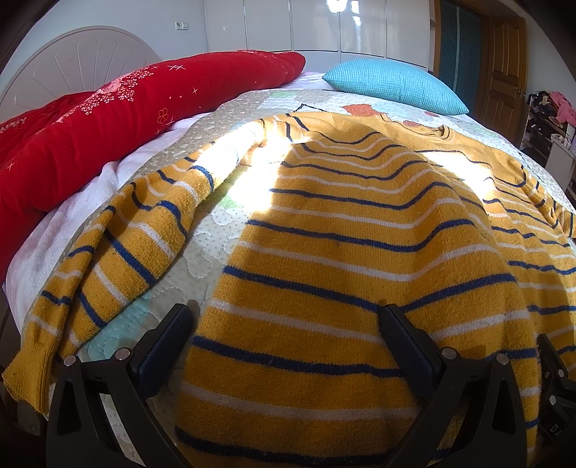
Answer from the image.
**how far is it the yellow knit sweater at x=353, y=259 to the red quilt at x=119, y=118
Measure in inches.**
16.0

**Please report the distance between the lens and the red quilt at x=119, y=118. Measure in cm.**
25.0

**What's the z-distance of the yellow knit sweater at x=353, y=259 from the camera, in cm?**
11.8

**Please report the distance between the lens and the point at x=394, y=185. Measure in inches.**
6.6

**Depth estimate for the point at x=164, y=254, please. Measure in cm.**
11.8

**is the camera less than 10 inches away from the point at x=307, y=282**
yes

